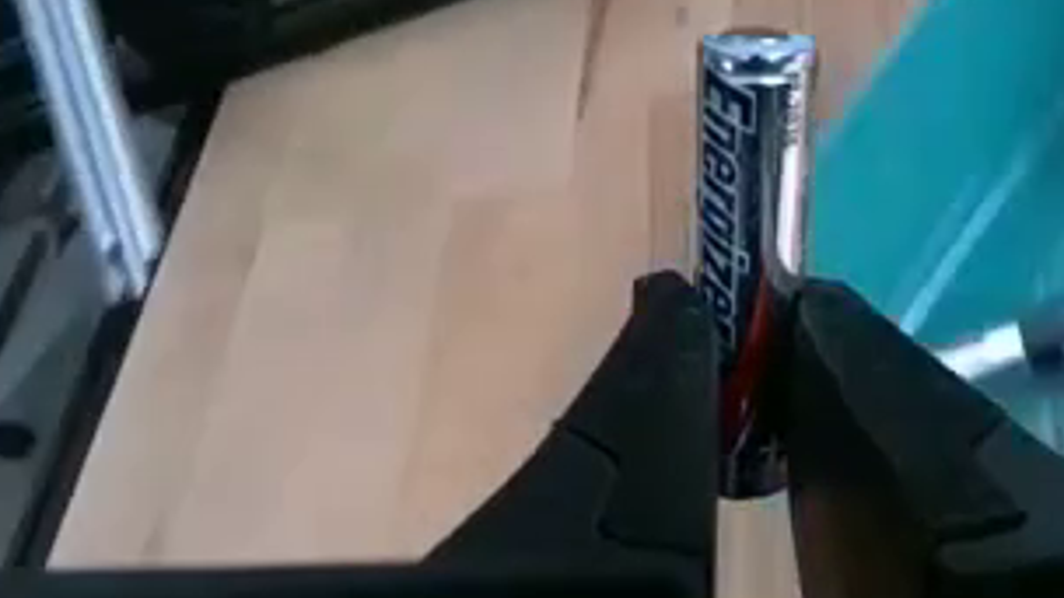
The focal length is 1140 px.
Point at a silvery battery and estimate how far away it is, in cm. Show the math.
Position in the image: (754, 64)
Opposite edges: (741, 495), (758, 30)
Size in pixels = sqrt((758 - 741)**2 + (495 - 30)**2) = 465 px
Physical size ~ 3.8 cm
Distance = focal length * physical size / size in pixels = 1140 * 3.8 / 465 = 9.3 cm
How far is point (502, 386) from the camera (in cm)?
32.5
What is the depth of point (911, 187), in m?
0.267
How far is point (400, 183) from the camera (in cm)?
40.3
